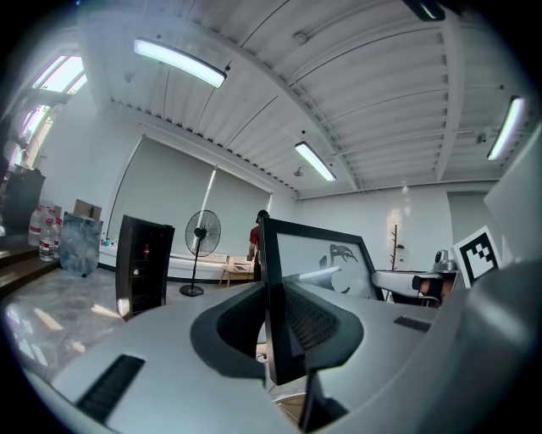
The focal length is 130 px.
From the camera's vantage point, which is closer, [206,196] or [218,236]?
[218,236]

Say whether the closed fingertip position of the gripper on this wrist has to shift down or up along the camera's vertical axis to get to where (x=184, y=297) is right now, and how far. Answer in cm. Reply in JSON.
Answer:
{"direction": "down", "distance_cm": 115.6}

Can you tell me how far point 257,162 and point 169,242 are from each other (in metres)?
2.532

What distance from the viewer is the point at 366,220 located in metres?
2.644

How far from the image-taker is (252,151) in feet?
8.324

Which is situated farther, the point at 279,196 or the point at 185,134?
the point at 279,196

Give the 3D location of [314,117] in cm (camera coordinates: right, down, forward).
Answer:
(57.7, -139.3, 145.4)

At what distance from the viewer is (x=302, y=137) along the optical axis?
194.0cm

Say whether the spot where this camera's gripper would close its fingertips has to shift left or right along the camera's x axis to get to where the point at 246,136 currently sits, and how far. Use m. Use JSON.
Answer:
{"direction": "left", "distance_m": 0.512}

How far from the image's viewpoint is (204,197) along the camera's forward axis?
2560 mm

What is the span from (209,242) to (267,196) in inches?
85.04

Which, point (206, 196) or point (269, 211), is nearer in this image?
point (206, 196)

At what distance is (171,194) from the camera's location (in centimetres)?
211.8

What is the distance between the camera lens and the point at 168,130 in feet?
5.858

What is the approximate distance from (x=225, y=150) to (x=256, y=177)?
1.038m

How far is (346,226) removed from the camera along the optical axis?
2.959 meters

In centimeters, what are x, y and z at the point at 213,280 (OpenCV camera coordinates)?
(-124.0, 131.0, 239.7)

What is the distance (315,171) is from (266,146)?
4.212ft

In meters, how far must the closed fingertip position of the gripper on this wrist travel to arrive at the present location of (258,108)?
2.178

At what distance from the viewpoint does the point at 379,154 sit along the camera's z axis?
5.744 feet

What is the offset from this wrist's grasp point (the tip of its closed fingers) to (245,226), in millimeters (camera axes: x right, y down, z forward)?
(-708, 170, 3074)

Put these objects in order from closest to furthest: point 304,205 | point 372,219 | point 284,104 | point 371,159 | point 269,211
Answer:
point 284,104, point 371,159, point 372,219, point 269,211, point 304,205

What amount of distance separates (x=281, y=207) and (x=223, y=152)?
2229mm

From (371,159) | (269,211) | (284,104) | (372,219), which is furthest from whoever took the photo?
(269,211)

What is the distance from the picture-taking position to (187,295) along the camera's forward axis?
1.620m

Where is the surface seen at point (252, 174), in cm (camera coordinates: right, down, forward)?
(-50.1, -109.6, 307.9)

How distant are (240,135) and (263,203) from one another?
1.892 metres
